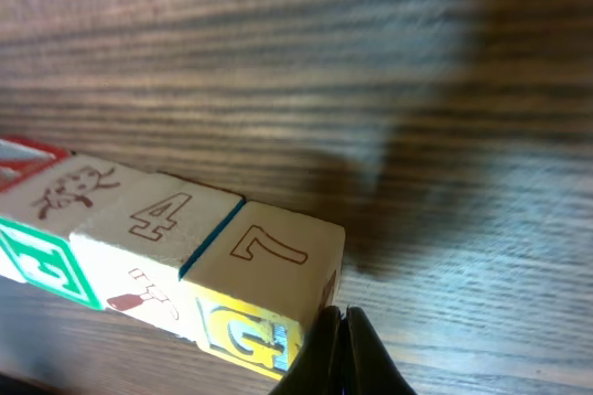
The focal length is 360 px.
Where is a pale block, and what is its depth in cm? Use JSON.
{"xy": [139, 241], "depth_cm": 8.2}
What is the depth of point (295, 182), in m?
0.091
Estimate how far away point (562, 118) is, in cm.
6.3
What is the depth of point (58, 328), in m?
0.219
